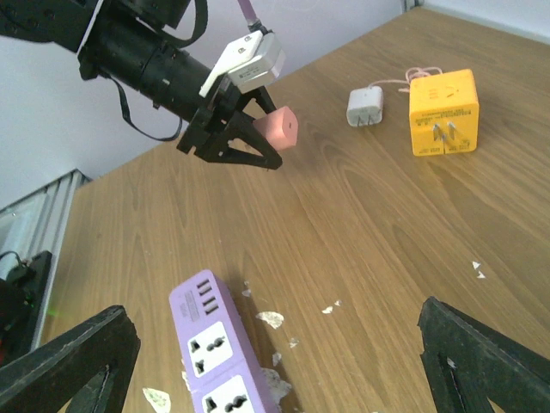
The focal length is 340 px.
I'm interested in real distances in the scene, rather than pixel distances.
A straight line from pixel [302, 282] to pixel [150, 180] would be 33 cm long.
Pixel [302, 282] lies at roughly 31 cm from the camera.
The straight-line distance between pixel [54, 283] and pixel [71, 271] is 3 cm.
The distance between the lens and pixel [71, 271] is 45 cm.
